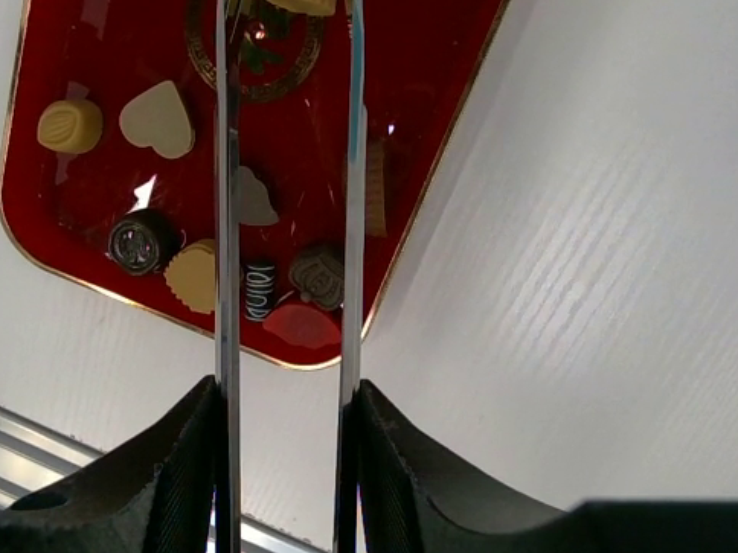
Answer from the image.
If arms enter from the left and right edges of the photo and the nearer arm always does the grasp, should the right arm take the red tray at column 115, row 26?
no
Which way should the gripper move sideways to back away from the cream heart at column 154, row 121, right or left, from the camera's view?
right
